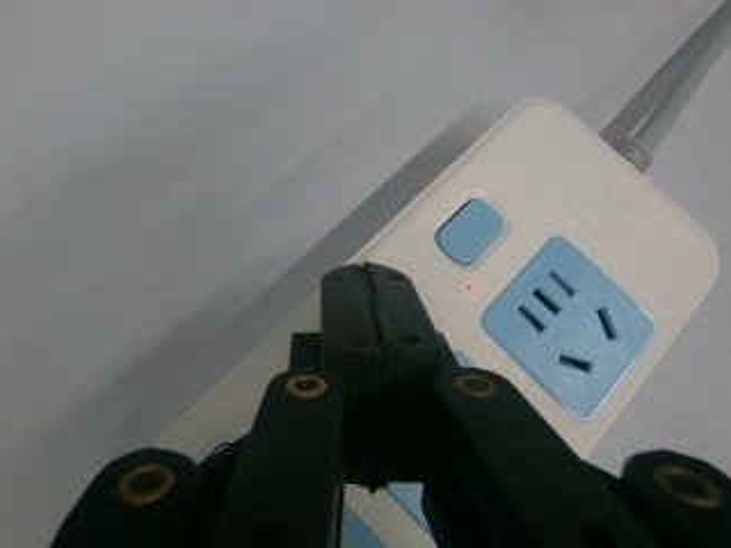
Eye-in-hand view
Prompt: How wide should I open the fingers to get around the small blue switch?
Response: 1.1 centimetres

